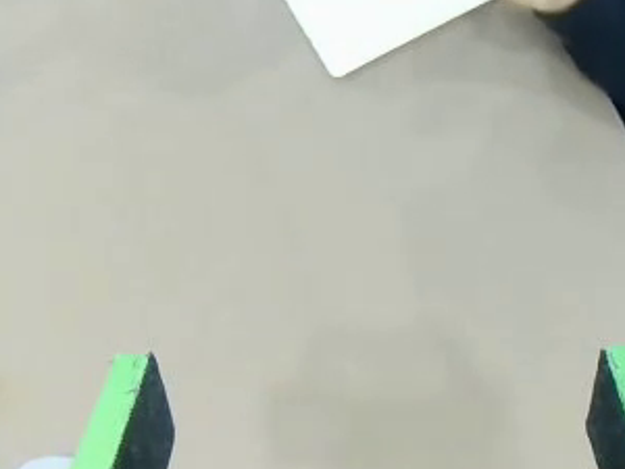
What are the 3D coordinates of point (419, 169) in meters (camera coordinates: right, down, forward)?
(0.085, -0.052, 0.602)

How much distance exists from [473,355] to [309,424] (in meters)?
0.136

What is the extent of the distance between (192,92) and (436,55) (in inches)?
8.19

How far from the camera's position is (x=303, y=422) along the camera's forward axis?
1.860 feet

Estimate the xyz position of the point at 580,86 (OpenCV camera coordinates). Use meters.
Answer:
(0.226, -0.126, 0.610)

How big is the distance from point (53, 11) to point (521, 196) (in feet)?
1.475

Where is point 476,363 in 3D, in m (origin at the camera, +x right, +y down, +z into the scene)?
(0.123, 0.100, 0.568)

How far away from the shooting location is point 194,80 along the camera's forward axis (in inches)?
24.86

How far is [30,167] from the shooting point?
0.625 m

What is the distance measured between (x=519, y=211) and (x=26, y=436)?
441mm

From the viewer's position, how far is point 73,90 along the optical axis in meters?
0.637

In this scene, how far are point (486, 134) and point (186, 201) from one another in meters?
0.250

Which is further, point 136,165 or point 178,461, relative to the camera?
point 136,165

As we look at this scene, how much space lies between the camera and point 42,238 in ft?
2.004

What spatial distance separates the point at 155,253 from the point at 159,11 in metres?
0.215

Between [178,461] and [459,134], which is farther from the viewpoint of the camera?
[459,134]

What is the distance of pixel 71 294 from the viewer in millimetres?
600

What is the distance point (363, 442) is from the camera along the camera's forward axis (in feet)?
1.841

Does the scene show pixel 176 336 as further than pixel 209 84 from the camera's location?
No

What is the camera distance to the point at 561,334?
568 millimetres

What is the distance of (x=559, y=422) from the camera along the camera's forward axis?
0.554 metres
